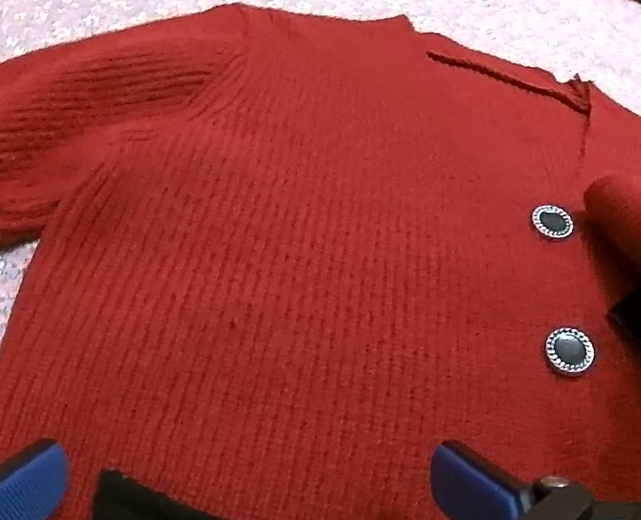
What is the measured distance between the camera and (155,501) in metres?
0.153

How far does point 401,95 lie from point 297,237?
130 mm

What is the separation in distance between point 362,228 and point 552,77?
246 mm

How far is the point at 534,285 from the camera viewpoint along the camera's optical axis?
0.783 ft

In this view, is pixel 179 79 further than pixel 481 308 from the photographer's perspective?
Yes

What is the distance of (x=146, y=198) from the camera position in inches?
8.43

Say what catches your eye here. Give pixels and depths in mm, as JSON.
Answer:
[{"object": "small red knit cardigan", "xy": [250, 204], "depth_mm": 227}]

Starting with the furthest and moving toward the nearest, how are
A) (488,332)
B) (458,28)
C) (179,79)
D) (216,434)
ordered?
(458,28) → (179,79) → (488,332) → (216,434)

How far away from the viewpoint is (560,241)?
0.858 feet

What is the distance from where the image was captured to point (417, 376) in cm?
19.7

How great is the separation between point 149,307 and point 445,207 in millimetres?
142

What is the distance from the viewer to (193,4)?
352mm

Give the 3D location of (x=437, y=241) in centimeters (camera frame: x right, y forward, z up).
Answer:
(5.1, 24.1, 0.8)

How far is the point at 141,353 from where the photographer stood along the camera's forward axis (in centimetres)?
17.8

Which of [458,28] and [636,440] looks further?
[458,28]

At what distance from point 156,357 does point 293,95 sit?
0.162m

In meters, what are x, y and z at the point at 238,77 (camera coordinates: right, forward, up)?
(-0.040, 0.275, 0.094)

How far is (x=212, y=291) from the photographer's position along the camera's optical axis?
19.9 cm
